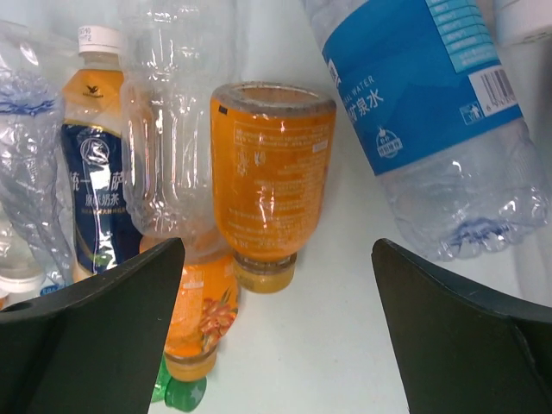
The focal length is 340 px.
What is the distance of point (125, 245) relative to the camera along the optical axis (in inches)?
9.36

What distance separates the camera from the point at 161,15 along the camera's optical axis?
18.9cm

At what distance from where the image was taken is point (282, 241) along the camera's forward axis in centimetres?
17.5

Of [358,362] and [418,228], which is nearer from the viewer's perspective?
[418,228]

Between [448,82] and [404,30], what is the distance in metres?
0.025

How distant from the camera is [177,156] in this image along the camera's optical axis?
0.208 metres

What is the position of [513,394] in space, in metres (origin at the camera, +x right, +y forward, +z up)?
(0.045, 0.064, -0.035)

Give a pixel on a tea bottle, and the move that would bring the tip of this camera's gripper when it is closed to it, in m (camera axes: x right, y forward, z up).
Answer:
(95, 165), offset (-0.120, 0.070, 0.046)

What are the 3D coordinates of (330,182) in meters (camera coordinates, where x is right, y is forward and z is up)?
(0.031, 0.208, 0.017)

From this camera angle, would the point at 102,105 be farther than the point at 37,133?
Yes

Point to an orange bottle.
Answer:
(272, 177)

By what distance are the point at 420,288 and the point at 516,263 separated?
10.8 centimetres

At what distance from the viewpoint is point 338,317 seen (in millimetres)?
224

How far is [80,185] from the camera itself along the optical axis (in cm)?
22.3

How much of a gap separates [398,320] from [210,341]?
0.166 m

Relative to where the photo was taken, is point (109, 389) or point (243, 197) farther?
point (243, 197)

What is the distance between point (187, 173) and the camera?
0.209 metres

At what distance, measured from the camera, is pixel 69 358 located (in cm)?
7.2

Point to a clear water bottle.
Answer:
[435, 103]
